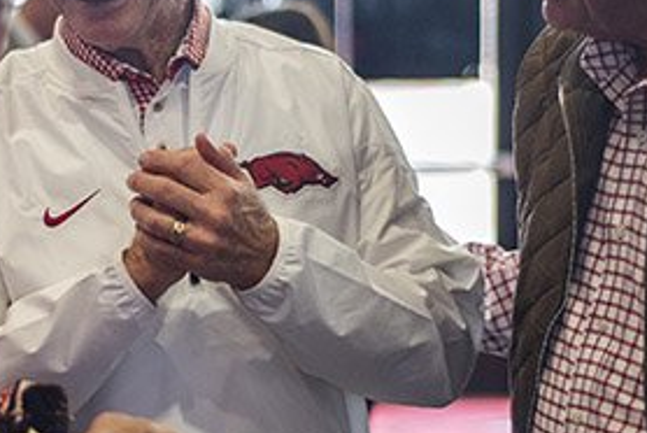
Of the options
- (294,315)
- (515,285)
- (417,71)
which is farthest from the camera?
(417,71)

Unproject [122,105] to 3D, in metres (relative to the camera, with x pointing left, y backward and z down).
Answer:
(0.26, -2.41, -0.14)

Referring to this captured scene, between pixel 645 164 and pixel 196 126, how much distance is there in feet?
1.90

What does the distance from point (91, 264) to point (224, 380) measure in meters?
0.22

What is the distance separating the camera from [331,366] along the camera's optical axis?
2.32 m

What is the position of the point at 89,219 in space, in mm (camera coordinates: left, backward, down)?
(297, -2346, 4)

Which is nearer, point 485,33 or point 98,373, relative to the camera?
point 98,373

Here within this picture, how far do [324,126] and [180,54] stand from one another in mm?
215

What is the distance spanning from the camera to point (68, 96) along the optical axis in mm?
2414

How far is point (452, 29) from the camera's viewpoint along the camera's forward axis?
9611mm

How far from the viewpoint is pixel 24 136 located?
7.79 feet

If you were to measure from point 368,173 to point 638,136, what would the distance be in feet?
1.18

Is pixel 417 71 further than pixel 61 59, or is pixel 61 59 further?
pixel 417 71

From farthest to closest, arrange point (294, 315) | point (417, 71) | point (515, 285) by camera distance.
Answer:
point (417, 71) → point (515, 285) → point (294, 315)

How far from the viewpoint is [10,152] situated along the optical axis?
2371 mm

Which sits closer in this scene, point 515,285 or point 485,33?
point 515,285

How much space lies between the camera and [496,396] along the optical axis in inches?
370

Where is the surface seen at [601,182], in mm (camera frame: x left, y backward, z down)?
(-359, -2425, -44)

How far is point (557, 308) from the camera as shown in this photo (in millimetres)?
2403

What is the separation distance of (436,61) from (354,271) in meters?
7.37

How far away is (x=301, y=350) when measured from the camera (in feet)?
7.54

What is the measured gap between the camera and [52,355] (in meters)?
2.22

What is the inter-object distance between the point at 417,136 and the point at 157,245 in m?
7.56
